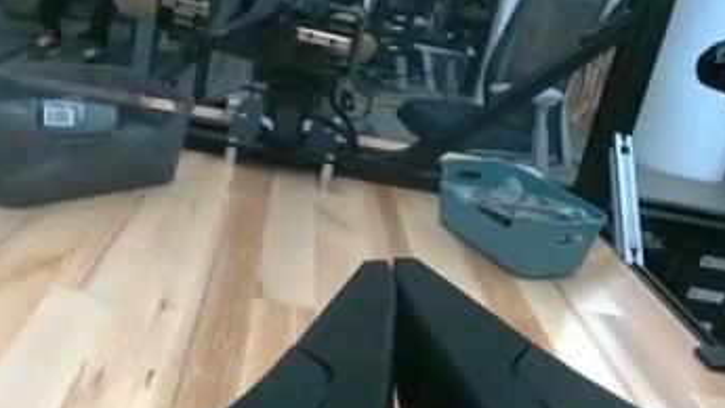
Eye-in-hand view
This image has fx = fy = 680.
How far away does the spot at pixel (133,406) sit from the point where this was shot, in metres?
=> 0.363 metres
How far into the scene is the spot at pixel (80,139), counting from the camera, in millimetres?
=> 559 millimetres
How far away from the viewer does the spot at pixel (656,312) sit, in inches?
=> 24.2 inches
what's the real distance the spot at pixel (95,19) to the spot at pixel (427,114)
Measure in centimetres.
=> 200.1 centimetres
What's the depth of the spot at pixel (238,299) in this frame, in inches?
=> 19.1 inches
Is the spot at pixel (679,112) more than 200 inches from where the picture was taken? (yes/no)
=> No
